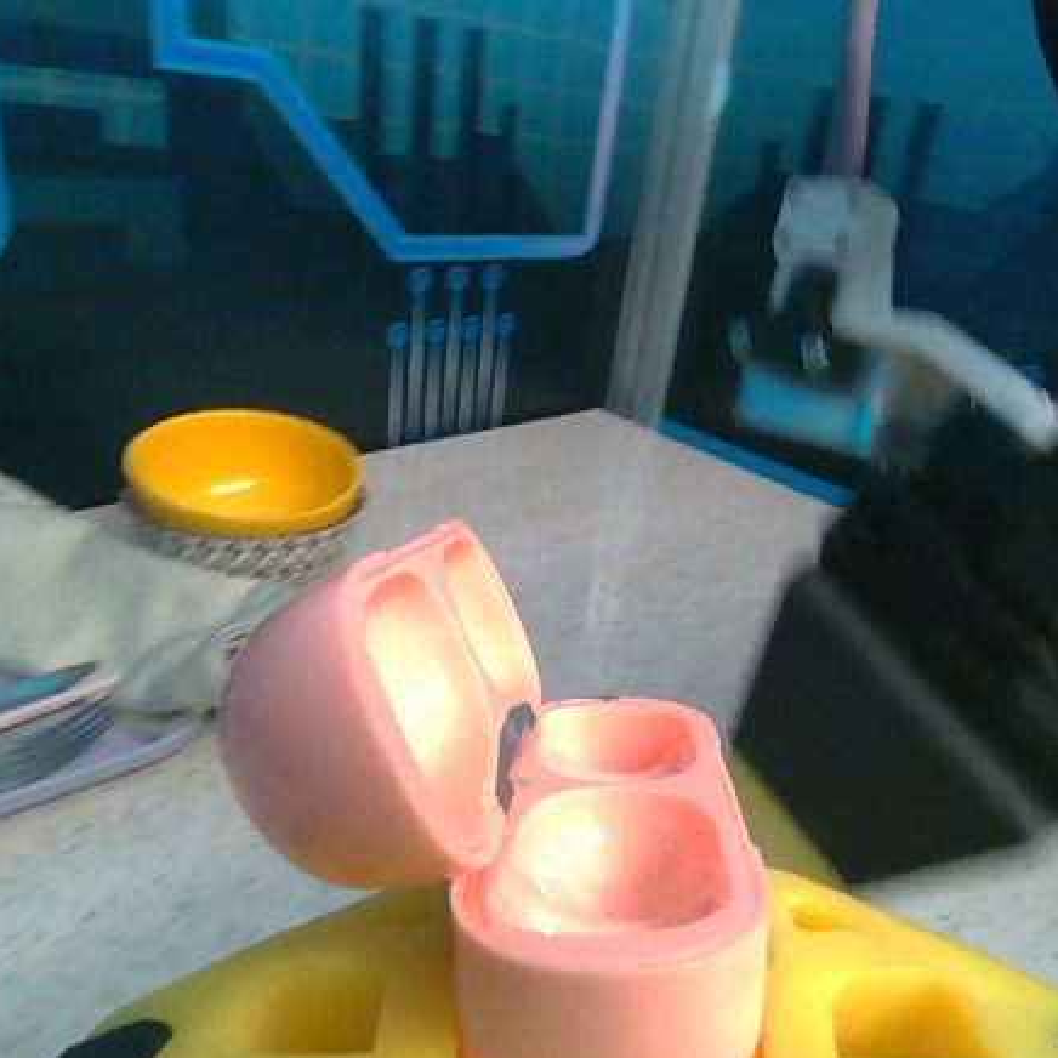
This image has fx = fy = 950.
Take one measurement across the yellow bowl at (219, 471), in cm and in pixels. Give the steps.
Actual size: about 11.2 cm
Opposite edges: (124, 474), (362, 474)
Size in pixels = 362 - 124 = 238 px
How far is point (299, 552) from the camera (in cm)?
45.4
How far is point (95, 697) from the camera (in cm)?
39.8
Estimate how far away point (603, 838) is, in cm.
7.2
